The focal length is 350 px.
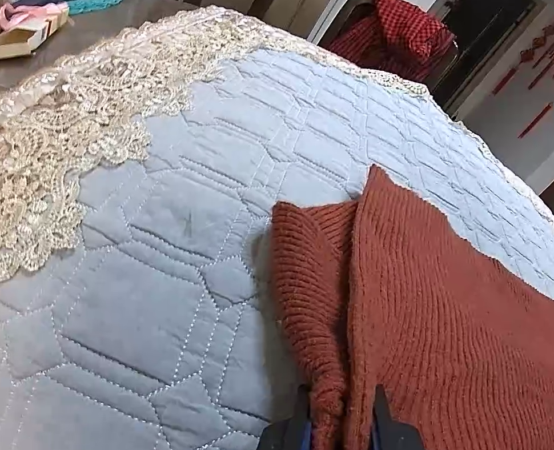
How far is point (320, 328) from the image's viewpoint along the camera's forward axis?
0.126m

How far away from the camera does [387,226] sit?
0.198 meters

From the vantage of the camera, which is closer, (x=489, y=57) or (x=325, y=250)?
(x=325, y=250)

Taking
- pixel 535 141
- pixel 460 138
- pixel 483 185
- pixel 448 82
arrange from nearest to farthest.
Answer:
pixel 483 185, pixel 460 138, pixel 535 141, pixel 448 82

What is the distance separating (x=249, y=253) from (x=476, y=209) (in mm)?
287

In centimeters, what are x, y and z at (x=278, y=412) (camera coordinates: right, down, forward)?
(-0.1, 6.7, 11.5)

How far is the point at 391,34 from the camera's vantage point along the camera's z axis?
2.971 ft

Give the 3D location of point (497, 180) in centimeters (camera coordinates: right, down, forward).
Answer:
(33.5, -8.6, 47.2)

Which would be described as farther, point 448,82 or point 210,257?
point 448,82

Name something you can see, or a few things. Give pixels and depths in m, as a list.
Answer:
- red checked cloth (394, 36): 0.903 m
- quilted blue cloth (126, 310): 0.122 m
- rust-red knitted garment (457, 333): 0.154 m

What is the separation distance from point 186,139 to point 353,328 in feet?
0.510

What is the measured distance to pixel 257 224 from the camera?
0.183 meters

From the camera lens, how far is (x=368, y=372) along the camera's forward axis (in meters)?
0.108

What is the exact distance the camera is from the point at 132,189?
6.59 inches

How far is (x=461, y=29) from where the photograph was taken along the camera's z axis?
9.311 feet

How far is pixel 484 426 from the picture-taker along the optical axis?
0.382 ft

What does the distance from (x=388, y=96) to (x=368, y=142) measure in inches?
8.41

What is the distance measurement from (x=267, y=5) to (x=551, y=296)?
77.0cm
